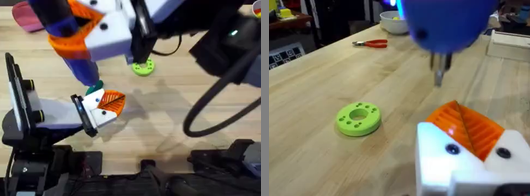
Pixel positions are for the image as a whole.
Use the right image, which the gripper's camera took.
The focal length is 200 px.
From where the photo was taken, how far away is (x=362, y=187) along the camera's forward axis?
301 millimetres

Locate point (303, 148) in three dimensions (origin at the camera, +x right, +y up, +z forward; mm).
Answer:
(-171, -90, 361)

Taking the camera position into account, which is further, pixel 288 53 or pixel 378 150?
pixel 288 53

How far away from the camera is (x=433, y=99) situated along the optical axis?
483 millimetres

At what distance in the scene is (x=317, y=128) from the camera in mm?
402

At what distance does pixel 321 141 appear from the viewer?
37.5cm

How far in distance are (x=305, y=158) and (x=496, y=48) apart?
26.08 inches

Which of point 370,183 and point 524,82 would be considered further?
point 524,82

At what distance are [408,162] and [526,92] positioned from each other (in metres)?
0.390

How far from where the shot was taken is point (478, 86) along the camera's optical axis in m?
0.534

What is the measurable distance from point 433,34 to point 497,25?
46.99 inches

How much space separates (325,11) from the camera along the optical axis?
219.8 centimetres

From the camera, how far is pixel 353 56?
679mm

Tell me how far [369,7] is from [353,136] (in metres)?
2.401

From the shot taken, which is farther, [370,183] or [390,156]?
[390,156]

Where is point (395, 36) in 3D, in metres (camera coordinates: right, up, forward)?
(-0.017, 0.261, 0.849)

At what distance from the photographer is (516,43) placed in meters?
0.657
